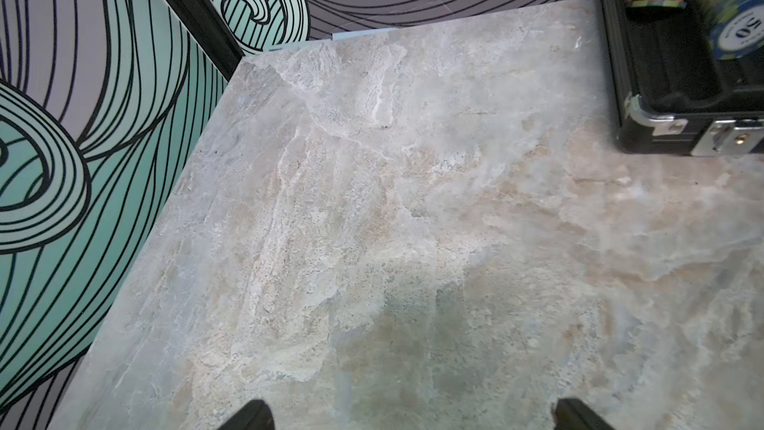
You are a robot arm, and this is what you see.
Operator: how far are the fingertips from the black case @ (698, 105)? No need to be exact. Tell me briefly.
Robot: Around 219mm, I'd say.
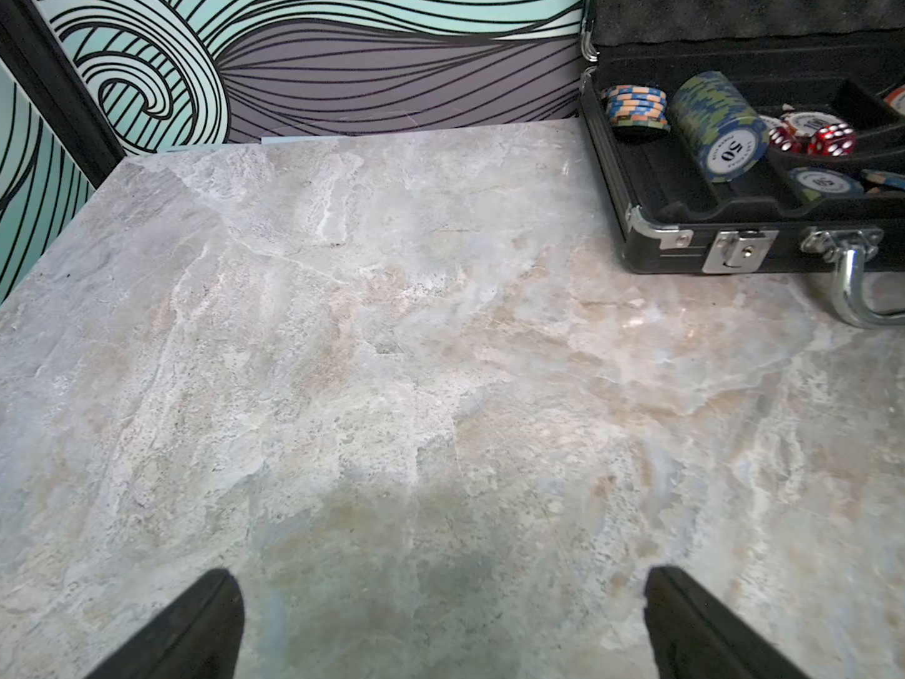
Operator: how far are the fingertips from the black case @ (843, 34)? No need to be exact. Tell me briefly.
Robot: Around 449mm, I'd say.
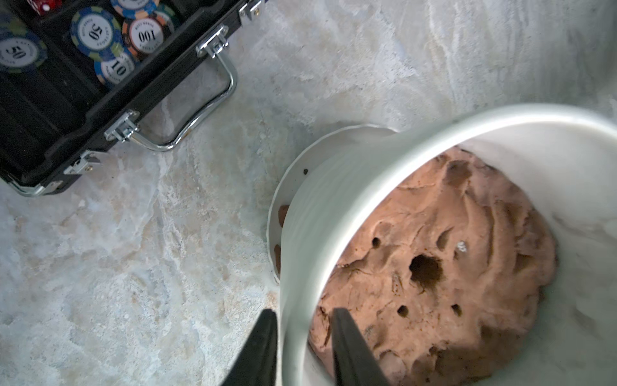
Operator: how far are the fingertips from the black case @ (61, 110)? No need to be exact. Tell me briefly.
Robot: Around 263mm, I'd say.
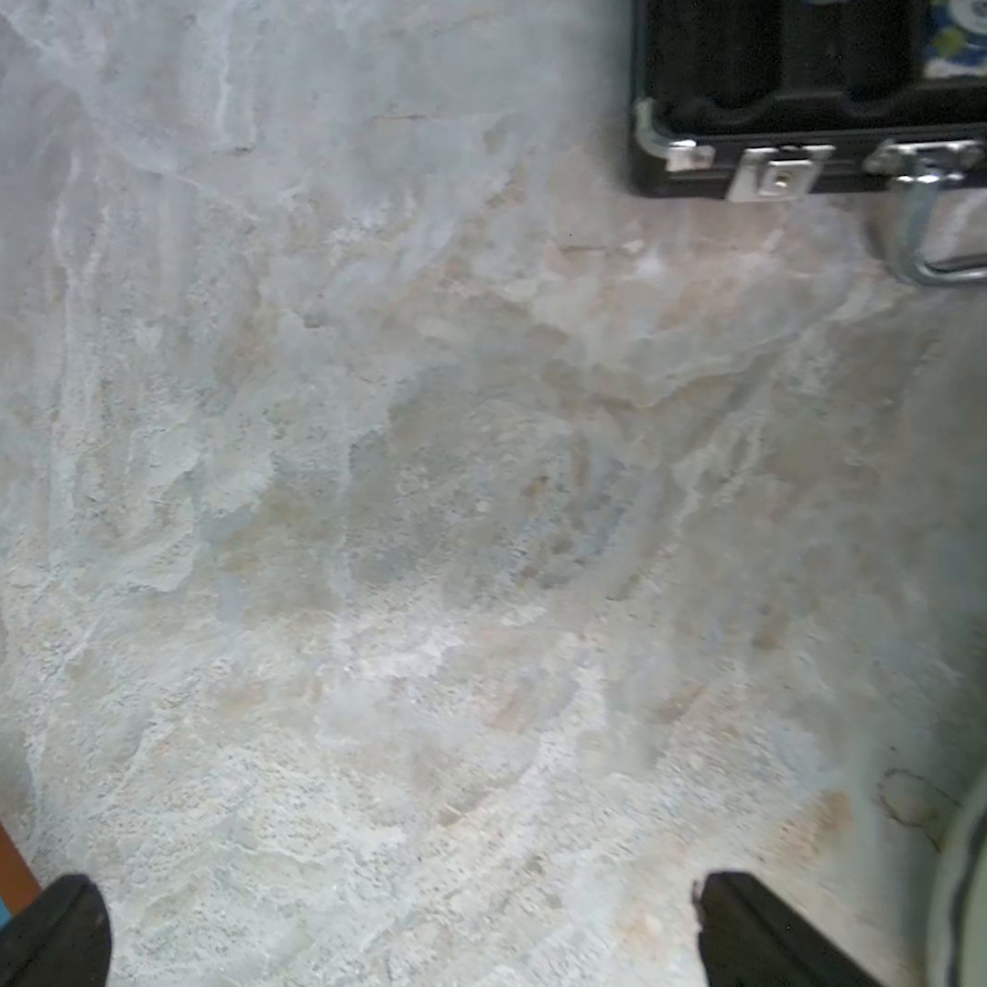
Operator: how far are the fingertips from the black case @ (757, 73)? No need to be exact. Tell me briefly.
Robot: Around 312mm, I'd say.
